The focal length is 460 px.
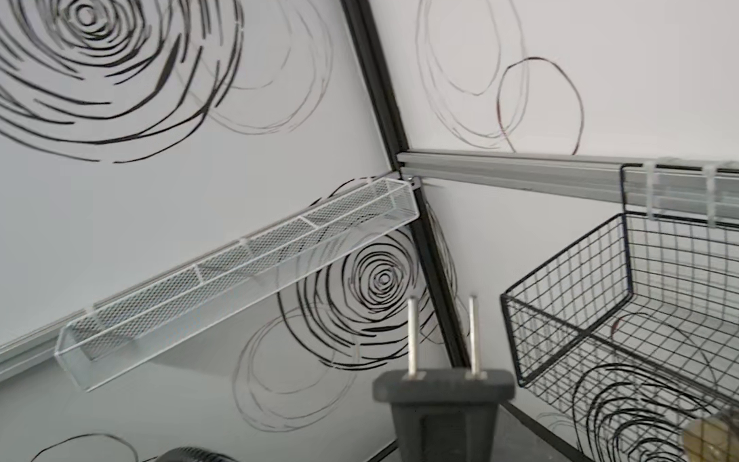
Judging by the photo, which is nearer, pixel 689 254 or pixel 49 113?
pixel 689 254

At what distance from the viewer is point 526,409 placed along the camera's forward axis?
728mm

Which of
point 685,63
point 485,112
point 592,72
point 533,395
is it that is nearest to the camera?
point 685,63

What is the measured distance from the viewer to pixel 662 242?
358 mm

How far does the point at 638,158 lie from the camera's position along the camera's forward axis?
368 millimetres

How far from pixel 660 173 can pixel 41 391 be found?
0.721 metres

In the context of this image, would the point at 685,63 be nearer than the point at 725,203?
No

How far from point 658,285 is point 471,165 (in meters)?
0.254

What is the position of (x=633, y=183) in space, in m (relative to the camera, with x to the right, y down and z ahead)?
(0.223, -0.038, 0.355)

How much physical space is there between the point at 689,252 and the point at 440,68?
0.369 meters

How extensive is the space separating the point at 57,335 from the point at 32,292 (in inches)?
2.16

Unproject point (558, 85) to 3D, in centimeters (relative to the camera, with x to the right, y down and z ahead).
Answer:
(18.7, -13.2, 43.4)

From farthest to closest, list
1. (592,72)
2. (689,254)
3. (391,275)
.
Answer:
(391,275), (592,72), (689,254)

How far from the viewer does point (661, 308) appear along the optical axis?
0.416m

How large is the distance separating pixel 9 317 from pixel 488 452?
666 mm

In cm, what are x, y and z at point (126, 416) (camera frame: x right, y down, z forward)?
(-31.8, 23.5, 65.8)

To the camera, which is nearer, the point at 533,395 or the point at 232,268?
the point at 232,268

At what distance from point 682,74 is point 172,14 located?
565mm

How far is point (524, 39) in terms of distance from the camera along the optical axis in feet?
1.479

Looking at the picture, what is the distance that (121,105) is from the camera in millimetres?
611

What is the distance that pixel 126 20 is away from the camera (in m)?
0.603

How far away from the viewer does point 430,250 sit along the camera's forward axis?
0.794m

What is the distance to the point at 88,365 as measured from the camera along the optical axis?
1.800 feet
